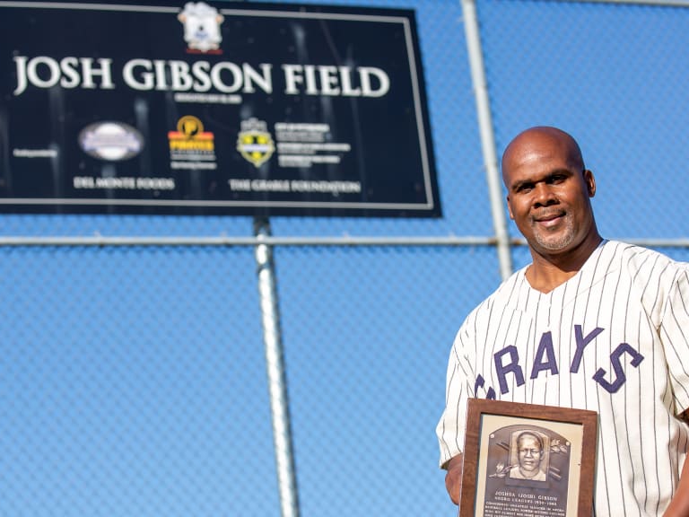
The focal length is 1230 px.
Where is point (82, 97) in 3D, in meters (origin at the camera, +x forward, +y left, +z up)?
(5.33, 1.13, 0.70)

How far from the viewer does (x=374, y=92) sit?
5750 mm

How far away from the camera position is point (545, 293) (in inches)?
94.3

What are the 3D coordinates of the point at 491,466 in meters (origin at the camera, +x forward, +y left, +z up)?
(2.14, -0.25, -0.36)

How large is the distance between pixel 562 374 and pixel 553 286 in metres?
0.22

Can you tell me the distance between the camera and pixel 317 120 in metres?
5.57

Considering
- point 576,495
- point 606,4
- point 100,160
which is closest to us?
point 576,495

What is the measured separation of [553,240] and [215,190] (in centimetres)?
312

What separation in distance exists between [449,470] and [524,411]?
330 millimetres

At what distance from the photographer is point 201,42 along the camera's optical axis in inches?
221

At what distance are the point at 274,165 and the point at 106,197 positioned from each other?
2.45 ft

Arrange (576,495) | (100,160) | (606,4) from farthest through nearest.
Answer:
1. (606,4)
2. (100,160)
3. (576,495)

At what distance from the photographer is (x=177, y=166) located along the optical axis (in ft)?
17.4

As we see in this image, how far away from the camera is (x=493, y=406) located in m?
2.13

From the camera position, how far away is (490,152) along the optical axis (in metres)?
5.69

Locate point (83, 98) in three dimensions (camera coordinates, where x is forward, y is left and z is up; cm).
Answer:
(533, 113, 69)

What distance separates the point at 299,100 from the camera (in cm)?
560

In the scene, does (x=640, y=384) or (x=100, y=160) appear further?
(x=100, y=160)

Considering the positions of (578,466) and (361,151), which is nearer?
(578,466)

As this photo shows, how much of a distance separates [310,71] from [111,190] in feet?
3.73

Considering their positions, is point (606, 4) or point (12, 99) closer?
point (12, 99)

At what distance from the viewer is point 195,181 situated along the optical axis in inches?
208

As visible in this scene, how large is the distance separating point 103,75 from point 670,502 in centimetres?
386
